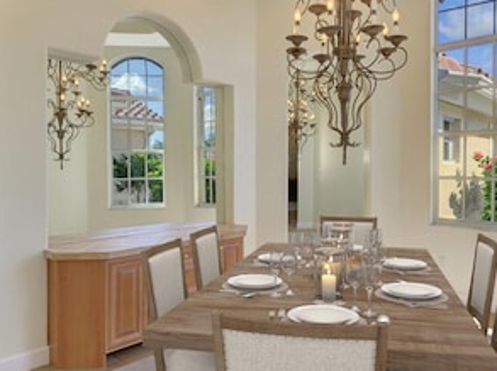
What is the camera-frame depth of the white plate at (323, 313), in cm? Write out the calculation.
Edge pixels: (286, 313), (359, 314)
Physical size across the view ≈ 27.3 cm
Size in pixels = sqrt((359 - 286)^2 + (314 - 313)^2) = 73 px
Focal length ≈ 470 px
Depth = focal length * physical size / size in pixels = 470 * 27.3 / 73 = 175.8 cm
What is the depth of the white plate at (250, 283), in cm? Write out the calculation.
Edge pixels: (225, 282), (282, 282)
Physical size across the view ≈ 26.6 cm
Size in pixels = 282 - 225 = 57 px
Depth = focal length * physical size / size in pixels = 470 * 26.6 / 57 = 219.3 cm
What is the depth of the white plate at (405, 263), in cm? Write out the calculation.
Edge pixels: (383, 262), (427, 266)
Physical size across the view ≈ 25.1 cm
Size in pixels = sqrt((427 - 383)^2 + (266 - 262)^2) = 44 px
Depth = focal length * physical size / size in pixels = 470 * 25.1 / 44 = 268.1 cm
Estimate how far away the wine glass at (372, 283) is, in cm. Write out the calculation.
Edge pixels: (369, 252), (371, 315)
Physical size across the view ≈ 28.2 cm
Size in pixels = sqrt((371 - 369)^2 + (315 - 252)^2) = 63 px
Depth = focal length * physical size / size in pixels = 470 * 28.2 / 63 = 210.4 cm
